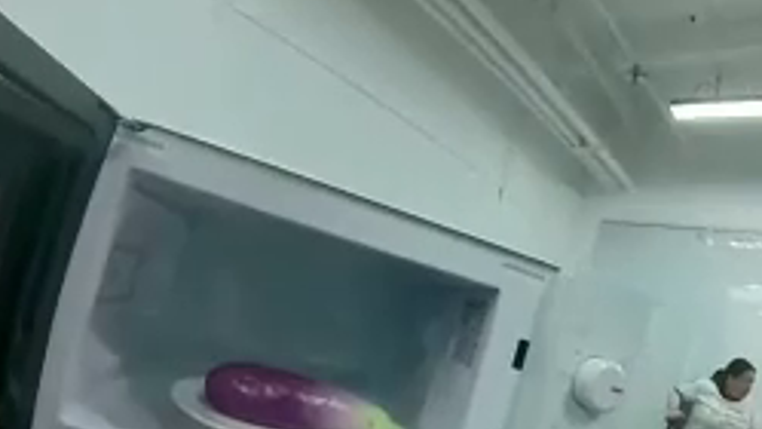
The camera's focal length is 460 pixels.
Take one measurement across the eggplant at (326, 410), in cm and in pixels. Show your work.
Physical size ≈ 16.5 cm
Endpoints: (205, 383), (402, 427)
Apparent size = √((402 - 205)² + (427 - 383)²) = 202 px
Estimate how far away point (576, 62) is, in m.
3.614
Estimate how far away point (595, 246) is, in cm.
420.1
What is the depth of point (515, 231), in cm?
374.8
